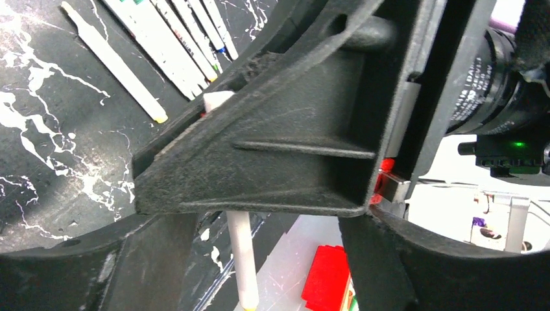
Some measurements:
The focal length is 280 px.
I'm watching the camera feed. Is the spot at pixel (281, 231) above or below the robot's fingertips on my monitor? below
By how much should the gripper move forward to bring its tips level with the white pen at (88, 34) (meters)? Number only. 0.128
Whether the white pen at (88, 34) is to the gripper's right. no
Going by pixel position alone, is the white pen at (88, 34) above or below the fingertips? above
